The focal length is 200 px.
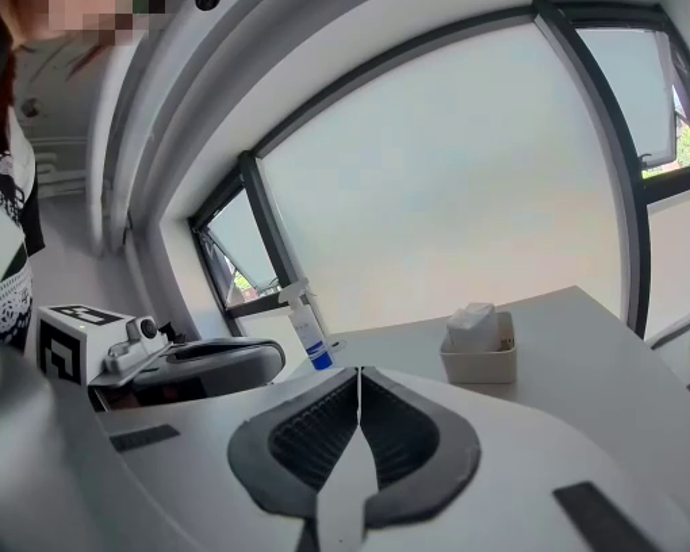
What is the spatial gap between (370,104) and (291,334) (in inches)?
53.17

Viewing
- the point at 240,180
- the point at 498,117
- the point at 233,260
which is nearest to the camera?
the point at 498,117

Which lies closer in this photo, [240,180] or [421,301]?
[421,301]

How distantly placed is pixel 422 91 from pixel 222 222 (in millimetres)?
1453

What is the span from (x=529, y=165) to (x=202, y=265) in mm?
2068

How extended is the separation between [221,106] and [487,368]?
125.6 cm

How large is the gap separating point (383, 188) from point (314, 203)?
0.37m

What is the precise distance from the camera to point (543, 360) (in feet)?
0.77

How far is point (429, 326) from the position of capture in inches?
20.01

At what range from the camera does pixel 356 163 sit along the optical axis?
848mm

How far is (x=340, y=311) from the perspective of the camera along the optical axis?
1.13m

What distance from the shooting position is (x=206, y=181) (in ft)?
3.67

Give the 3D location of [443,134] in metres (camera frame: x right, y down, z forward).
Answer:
(0.375, -0.558, 0.652)

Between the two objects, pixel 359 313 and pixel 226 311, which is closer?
pixel 359 313

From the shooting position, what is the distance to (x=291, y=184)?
103.9 centimetres

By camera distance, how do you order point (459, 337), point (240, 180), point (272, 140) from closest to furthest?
point (459, 337) → point (272, 140) → point (240, 180)

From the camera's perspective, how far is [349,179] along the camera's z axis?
34.90 inches

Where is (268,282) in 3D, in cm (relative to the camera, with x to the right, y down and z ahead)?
(-49.6, 4.0, 129.7)

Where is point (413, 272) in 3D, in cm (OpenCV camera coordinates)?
(30.3, -1.5, 87.7)

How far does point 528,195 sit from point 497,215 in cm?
14.9

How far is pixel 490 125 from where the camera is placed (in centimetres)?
55.6

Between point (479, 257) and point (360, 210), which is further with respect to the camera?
point (360, 210)

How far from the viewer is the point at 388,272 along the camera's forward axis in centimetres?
93.1
